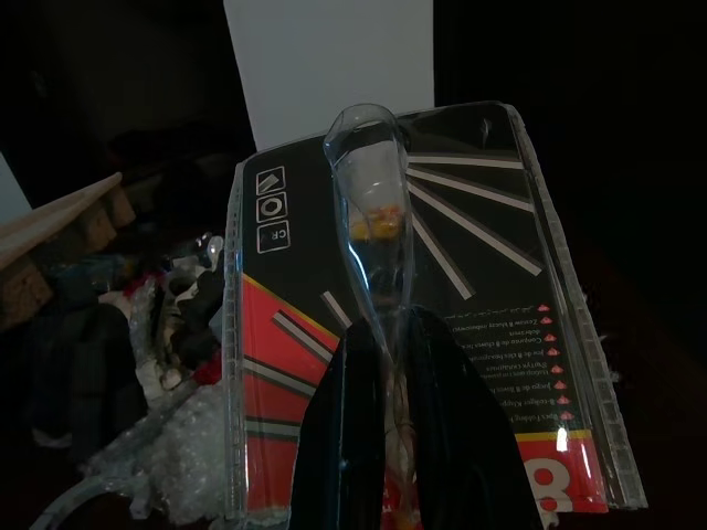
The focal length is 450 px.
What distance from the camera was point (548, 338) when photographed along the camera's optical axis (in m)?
0.111

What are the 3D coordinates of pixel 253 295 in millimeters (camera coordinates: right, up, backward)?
(-29, -11, -134)

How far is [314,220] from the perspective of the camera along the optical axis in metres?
0.140

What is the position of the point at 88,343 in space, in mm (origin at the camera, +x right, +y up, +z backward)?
(-175, -56, -298)

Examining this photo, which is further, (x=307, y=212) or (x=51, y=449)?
(x=51, y=449)

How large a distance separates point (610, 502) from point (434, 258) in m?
0.069

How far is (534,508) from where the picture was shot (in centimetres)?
6.3

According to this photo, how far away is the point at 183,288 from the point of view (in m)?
0.436

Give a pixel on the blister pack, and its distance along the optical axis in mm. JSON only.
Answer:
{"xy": [464, 277], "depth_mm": 123}

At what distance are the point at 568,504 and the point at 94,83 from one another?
97.2 centimetres

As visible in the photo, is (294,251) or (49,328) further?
(49,328)

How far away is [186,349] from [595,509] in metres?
0.268

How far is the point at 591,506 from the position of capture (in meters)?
0.097

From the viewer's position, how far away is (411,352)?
0.095m

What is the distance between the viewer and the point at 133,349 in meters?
0.316

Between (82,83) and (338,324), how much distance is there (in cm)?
92.8

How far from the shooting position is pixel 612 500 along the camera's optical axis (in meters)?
0.097

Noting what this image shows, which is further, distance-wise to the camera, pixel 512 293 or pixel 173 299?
pixel 173 299
